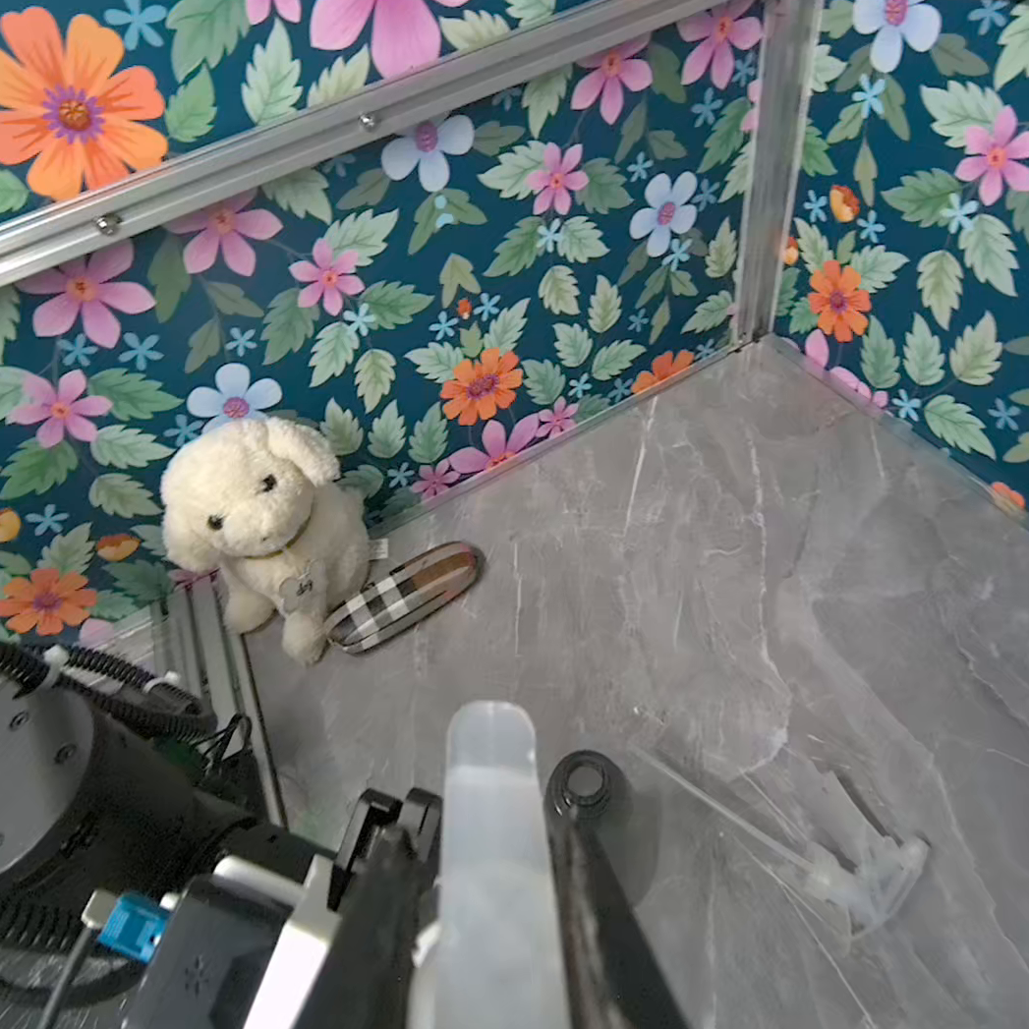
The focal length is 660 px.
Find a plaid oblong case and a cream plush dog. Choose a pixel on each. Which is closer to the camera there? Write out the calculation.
Plaid oblong case: at (400, 593), depth ≈ 65.1 cm
Cream plush dog: at (258, 528), depth ≈ 56.1 cm
Depths: 56.1 < 65.1
Answer: cream plush dog
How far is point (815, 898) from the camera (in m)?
0.463
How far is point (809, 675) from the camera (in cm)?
56.2
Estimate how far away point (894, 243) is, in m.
0.646
